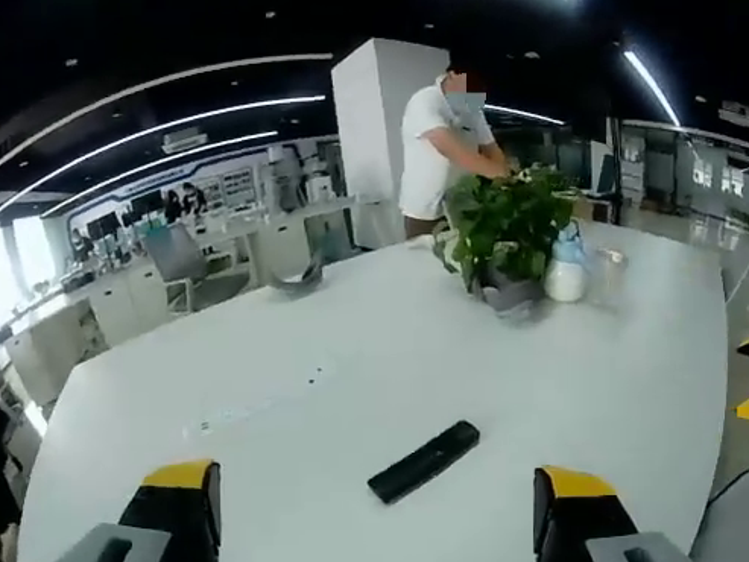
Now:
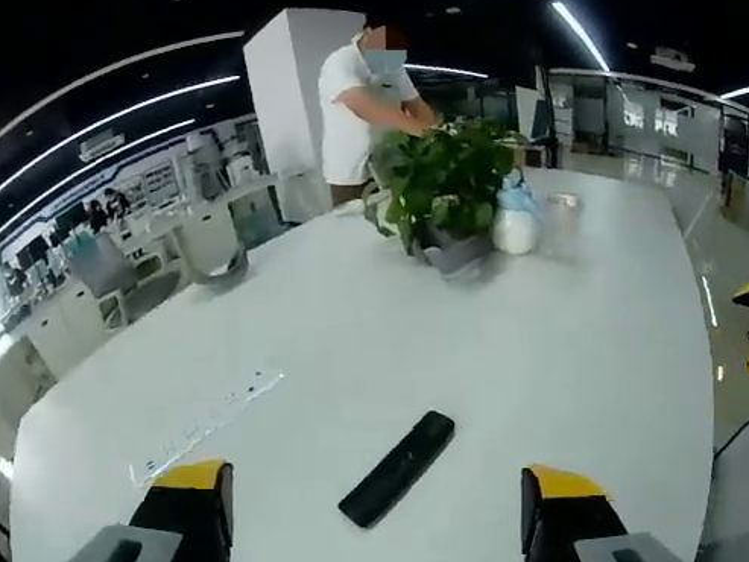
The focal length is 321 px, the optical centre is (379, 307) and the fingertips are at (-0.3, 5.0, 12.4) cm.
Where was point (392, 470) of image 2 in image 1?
[419, 460]
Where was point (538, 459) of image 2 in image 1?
[552, 464]
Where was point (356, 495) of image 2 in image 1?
[385, 475]
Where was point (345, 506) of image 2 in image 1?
[374, 483]
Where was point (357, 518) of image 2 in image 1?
[383, 494]
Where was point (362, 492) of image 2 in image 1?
[391, 474]
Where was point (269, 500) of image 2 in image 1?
[306, 470]
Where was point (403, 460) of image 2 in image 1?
[431, 455]
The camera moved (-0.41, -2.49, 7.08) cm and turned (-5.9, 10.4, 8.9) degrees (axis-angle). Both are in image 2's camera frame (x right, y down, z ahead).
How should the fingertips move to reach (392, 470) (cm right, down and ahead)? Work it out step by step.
Same point in image 1: (419, 460)
Lens distortion: significant, but it mostly cancels in the depth
Corrected for the turn = (419, 460) rotated by (5.9, -10.4, -8.9) degrees = (380, 417)
Shift in y = 417 − 470 = -53 px
Pixels from centre = 417 − 307 = 110 px
Depth = (focal length × move down − pixels from centre × move ahead) ÷ shift = (321 × (-2.49) − 110 × 7.08) ÷ (-53) = (-799.29 − 778.8) ÷ (-53) = -1578.09 ÷ (-53) = 29.8 cm
Right of the camera ≈ 1.3 cm
Down from the camera ≈ 16.6 cm
Offset = (right, down, depth) − fingertips = (1.3, 16.6, 29.8) − (-0.3, 5.0, 12.4) = (1.6, 11.6, 17.4) cm
Between the fingers? no
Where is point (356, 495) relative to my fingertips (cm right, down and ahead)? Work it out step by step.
Same point in image 1: (385, 475)
Lens distortion: too large to triangulate
Estimated depth ≈ 27.5 cm
Right of the camera ≈ -2.3 cm
Down from the camera ≈ 18.4 cm
Offset = (right, down, depth) − fingertips = (-2.3, 18.4, 27.5) − (-0.3, 5.0, 12.4) = (-2.0, 13.4, 15.1) cm
Between the fingers? no
